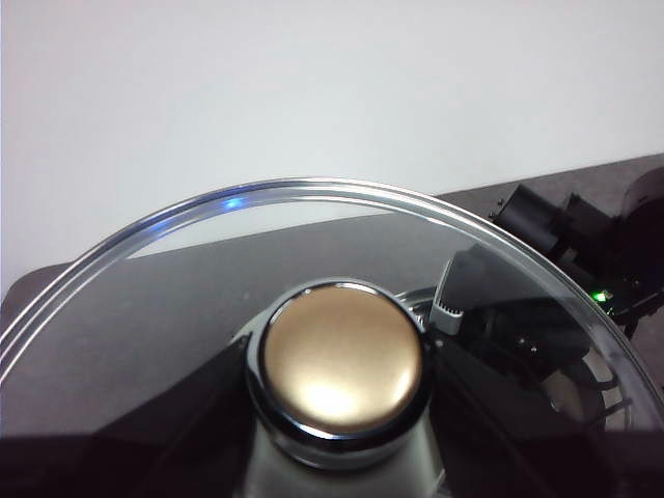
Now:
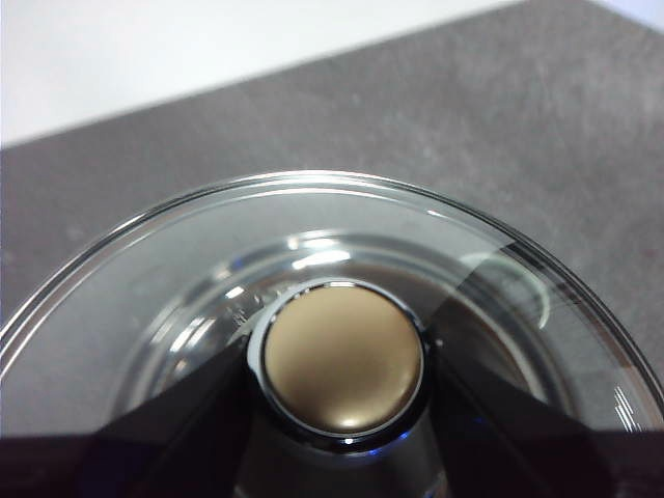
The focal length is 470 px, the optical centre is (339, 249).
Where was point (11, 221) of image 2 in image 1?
[248, 277]
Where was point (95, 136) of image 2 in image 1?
[302, 233]
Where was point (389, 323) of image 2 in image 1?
moved
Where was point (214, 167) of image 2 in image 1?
[379, 259]
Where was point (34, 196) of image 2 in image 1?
[262, 265]
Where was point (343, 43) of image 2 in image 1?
[480, 186]
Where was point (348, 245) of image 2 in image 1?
hidden
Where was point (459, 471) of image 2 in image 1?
on the gripper
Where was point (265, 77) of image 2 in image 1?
hidden
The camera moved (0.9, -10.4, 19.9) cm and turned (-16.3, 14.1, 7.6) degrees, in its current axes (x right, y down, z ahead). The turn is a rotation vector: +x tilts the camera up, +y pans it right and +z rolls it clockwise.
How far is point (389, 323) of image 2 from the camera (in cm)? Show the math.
Same point in image 1: it moved, so can't triangulate
Estimated depth ≈ 11.0 cm
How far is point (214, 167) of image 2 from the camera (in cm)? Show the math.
Same point in image 1: (379, 259)
Lens distortion: small
Without the rotation = (379, 259) rotated by (16.3, -14.1, -7.6) degrees = (253, 124)
Disparity in y = 124 - 167 = -43 px
Pixels from centre = 124 - 249 = -125 px
Depth = (focal length × move down - pixels from centre × move ahead) / disparity = (470 × (-10.4) - (-125) × 19.9) / (-43) = (-4888 - (-2487.5)) / (-43) = -2400.5 / (-43) = 55.8 cm
